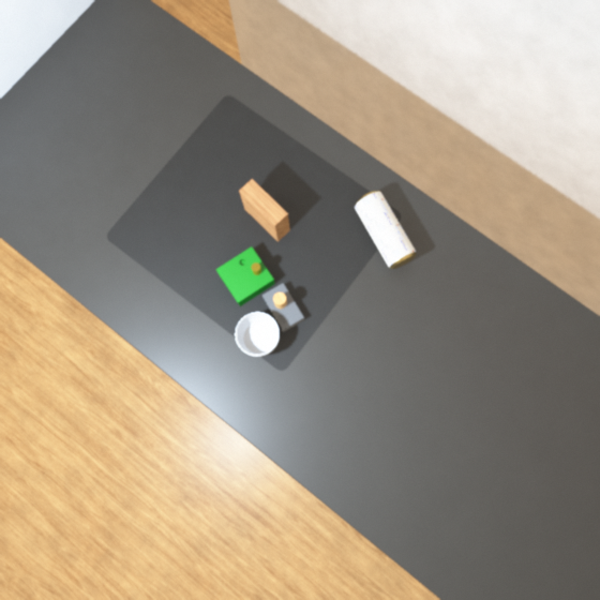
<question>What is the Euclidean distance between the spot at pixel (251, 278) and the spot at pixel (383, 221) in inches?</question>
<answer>10</answer>
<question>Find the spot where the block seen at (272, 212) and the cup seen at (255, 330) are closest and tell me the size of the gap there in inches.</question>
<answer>6</answer>
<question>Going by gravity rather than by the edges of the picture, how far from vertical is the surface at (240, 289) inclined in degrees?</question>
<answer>90</answer>
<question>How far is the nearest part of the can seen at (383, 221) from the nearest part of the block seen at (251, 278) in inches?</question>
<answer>7</answer>
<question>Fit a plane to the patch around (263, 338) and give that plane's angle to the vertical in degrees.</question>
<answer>90</answer>
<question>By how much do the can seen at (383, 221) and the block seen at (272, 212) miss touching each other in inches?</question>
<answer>5</answer>
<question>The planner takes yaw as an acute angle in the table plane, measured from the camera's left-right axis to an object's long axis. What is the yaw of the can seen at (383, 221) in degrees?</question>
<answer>62</answer>
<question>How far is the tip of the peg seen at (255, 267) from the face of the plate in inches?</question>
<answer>1</answer>
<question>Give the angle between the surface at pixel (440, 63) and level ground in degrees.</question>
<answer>90</answer>
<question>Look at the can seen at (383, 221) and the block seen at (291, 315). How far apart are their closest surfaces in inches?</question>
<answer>7</answer>
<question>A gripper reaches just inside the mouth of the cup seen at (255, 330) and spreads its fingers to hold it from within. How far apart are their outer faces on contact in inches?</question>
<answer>3</answer>
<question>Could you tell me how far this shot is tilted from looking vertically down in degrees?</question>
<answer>13</answer>
